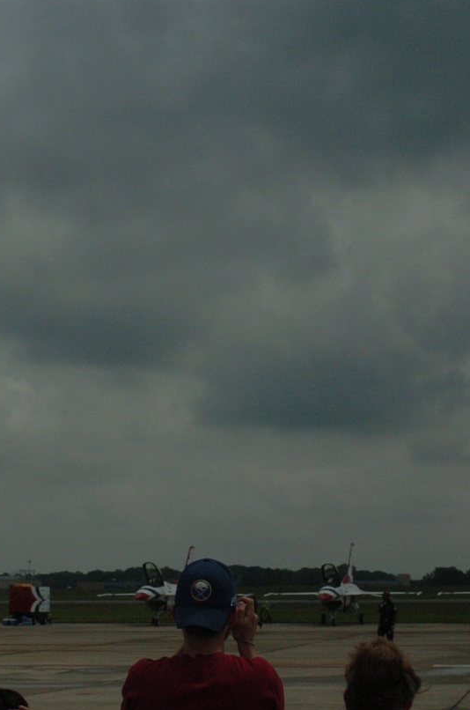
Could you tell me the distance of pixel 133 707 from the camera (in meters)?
3.50

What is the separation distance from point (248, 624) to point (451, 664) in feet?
79.0

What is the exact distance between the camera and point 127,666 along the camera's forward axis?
26.4 metres

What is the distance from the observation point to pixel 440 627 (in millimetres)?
50316

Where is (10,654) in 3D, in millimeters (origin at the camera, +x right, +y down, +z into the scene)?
(-6816, 9100, 31655)

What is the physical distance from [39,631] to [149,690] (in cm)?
4817

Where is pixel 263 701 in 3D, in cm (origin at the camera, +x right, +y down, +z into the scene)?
(9, 114, 343)

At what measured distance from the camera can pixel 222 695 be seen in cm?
340

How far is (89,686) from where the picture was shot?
820 inches

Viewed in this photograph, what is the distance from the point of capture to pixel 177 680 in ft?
11.3

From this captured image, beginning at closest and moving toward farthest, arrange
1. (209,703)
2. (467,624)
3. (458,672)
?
(209,703)
(458,672)
(467,624)

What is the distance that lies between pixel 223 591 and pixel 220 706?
1.30 ft

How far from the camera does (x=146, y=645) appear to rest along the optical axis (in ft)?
117

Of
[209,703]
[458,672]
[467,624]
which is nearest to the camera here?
[209,703]

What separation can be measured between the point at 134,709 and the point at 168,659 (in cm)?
23

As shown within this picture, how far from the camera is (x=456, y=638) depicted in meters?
40.1

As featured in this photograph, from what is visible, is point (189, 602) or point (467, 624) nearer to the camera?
point (189, 602)

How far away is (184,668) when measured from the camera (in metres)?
3.49

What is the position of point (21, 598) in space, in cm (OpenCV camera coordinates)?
(-1188, 1358, 5841)

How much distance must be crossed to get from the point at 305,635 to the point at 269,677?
41511 millimetres

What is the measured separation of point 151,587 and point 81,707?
40.3m

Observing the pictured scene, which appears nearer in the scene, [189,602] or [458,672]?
[189,602]
